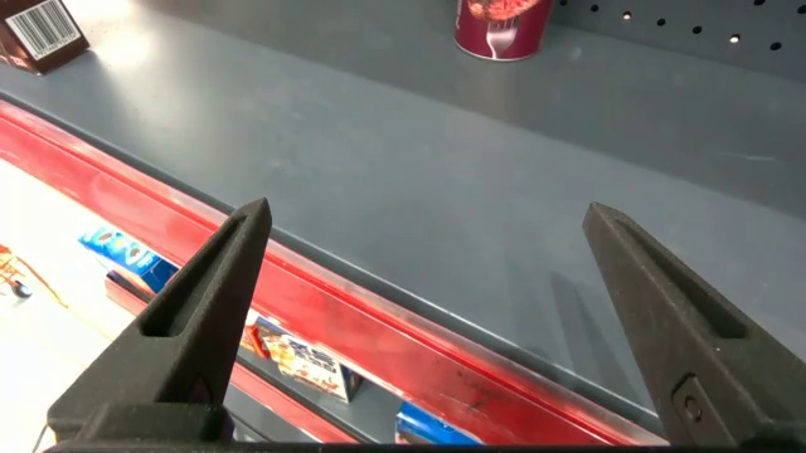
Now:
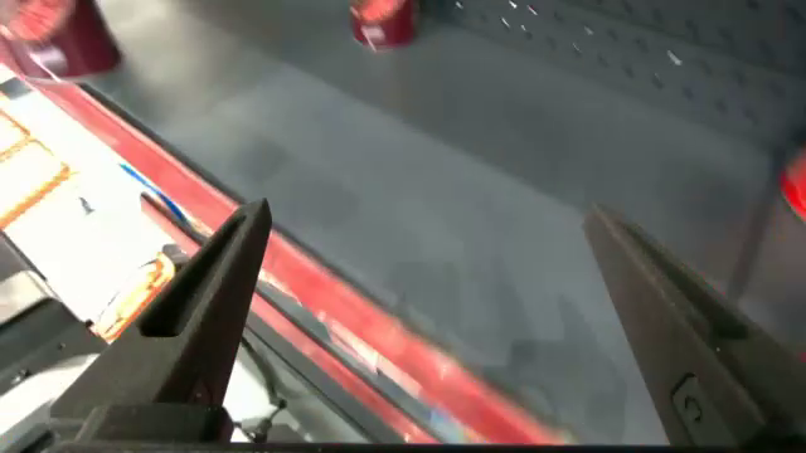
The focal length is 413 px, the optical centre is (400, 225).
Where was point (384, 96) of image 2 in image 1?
[538, 125]
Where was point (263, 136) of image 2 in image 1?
[375, 196]
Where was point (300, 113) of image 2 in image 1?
[421, 157]
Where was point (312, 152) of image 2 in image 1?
[468, 218]
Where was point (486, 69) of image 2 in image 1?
[659, 83]
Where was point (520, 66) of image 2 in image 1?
[701, 76]
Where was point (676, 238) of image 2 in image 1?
out of view
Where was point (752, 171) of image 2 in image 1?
out of view
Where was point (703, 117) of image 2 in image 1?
out of view
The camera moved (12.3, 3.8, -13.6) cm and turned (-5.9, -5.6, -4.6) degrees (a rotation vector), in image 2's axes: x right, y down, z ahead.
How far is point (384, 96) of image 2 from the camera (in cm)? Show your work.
In image 1: (538, 125)
Lens distortion: small
Without the rotation = (538, 125) rotated by (5.9, 5.6, 4.6) degrees = (600, 88)
Shift in x = 600 - 384 = 216 px
Pixels from centre = 600 - 400 = 200 px
Depth = (focal length * move right - pixels from centre * move ahead) / shift = (413 * 12.3 - 200 * (-13.6)) / 216 = (5079.9 - (-2720)) / 216 = 7799.9 / 216 = 36.1 cm
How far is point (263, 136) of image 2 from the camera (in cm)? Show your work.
In image 1: (375, 196)
Lens distortion: small
Without the rotation = (375, 196) rotated by (5.9, 5.6, 4.6) degrees = (419, 153)
Shift in x = 419 - 263 = 156 px
Pixels from centre = 419 - 400 = 19 px
Depth = (focal length * move right - pixels from centre * move ahead) / shift = (413 * 12.3 - 19 * (-13.6)) / 156 = (5079.9 - (-258.4)) / 156 = 5338.3 / 156 = 34.2 cm
